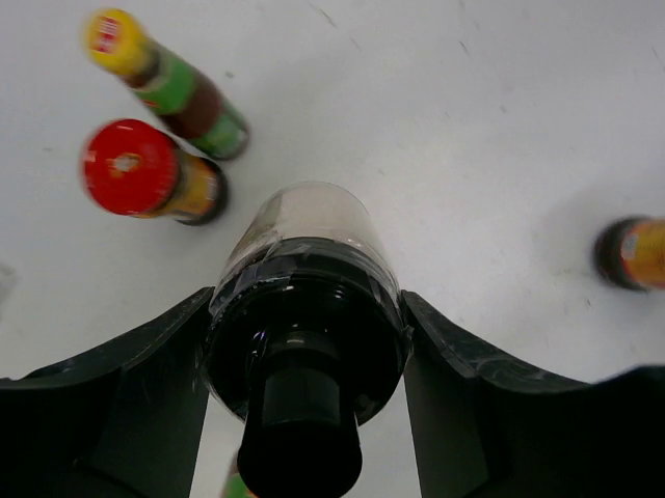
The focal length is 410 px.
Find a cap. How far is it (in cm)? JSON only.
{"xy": [130, 158], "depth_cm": 27.4}
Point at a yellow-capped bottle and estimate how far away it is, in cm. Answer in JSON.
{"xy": [188, 103], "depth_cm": 28.4}
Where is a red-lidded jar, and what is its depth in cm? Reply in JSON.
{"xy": [139, 175], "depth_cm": 27.4}
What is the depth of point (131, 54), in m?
0.224
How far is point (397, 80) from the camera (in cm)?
39.1
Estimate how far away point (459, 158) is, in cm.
38.5
